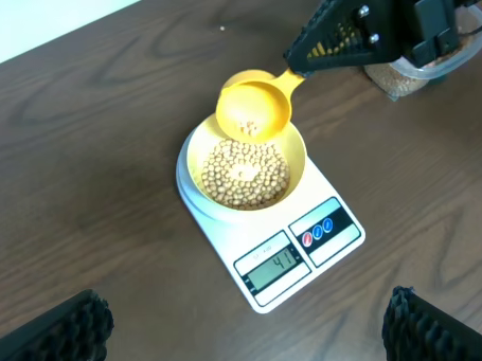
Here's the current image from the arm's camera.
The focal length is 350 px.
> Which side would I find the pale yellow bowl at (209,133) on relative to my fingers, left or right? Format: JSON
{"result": "left"}
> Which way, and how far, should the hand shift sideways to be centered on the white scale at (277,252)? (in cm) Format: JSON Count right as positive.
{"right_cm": 2.8}
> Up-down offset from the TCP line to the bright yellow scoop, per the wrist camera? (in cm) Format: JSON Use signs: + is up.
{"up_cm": 0.8}
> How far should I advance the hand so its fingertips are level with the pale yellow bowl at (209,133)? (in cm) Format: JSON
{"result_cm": 28.8}
